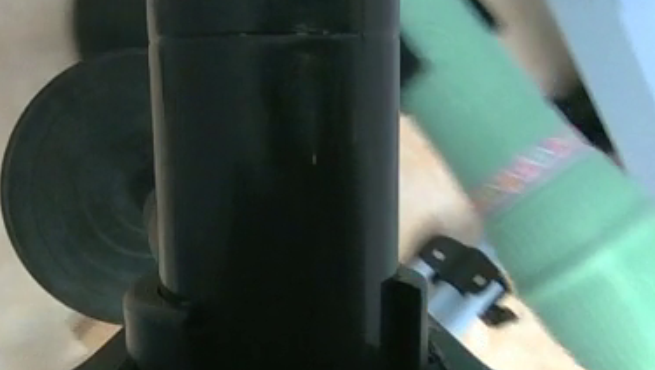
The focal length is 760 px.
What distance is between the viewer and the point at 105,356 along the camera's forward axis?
10.9cm

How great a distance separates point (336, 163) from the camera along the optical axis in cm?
9.8

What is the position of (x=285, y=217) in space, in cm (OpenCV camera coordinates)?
(-0.5, 0.4, 9.6)

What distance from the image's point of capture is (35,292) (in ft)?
1.239

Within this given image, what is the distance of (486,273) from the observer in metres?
0.476

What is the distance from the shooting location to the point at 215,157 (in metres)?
0.096

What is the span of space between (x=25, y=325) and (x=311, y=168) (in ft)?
1.077

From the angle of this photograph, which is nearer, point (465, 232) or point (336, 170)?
point (336, 170)

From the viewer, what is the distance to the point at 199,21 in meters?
0.095

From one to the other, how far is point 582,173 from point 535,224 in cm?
1.9

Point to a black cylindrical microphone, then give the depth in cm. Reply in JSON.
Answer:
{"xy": [276, 117], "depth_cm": 9.5}

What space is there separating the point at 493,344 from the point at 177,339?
48.8 cm

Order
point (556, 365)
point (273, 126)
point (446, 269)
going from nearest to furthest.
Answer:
1. point (273, 126)
2. point (446, 269)
3. point (556, 365)

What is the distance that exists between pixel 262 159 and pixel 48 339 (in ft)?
1.088

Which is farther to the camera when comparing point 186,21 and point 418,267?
point 418,267

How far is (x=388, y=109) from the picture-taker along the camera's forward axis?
104mm

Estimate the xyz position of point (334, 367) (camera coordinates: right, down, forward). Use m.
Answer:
(0.001, 0.024, 0.099)

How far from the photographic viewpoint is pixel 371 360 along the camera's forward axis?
102mm
